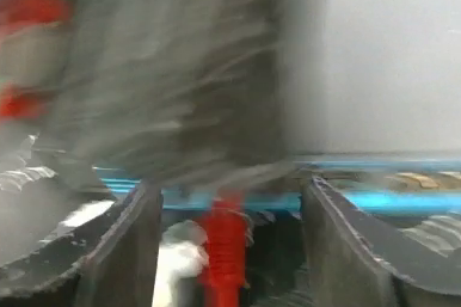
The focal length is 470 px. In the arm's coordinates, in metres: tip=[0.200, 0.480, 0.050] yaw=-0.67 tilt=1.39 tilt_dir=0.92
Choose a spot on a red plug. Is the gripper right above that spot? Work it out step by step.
Red plug: pixel (223, 225)
Where the gripper would land: (235, 215)
Gap right in the image ≈ -0.005 m
Gap up in the image ≈ -0.004 m
Image right, in the arm's axes = (cos(yaw), sin(yaw)) = (cos(-0.67), sin(-0.67)) = (0.784, -0.621)
Image up, in the arm's axes = (-sin(yaw), cos(yaw)) = (0.621, 0.784)
Move = gap right × image right + gap up × image up = -0.005 × (0.784, -0.621) + (-0.004) × (0.621, 0.784) = (-0.006, 0.000) m
New position = tip + move = (0.200, 0.480) + (-0.006, 0.000) = (0.194, 0.480) m
Length of the move = √((-0.006)² + 0.000²) = 0.006 m
Lined up (within 0.02 m)? 0.006 < 0.02, so yes
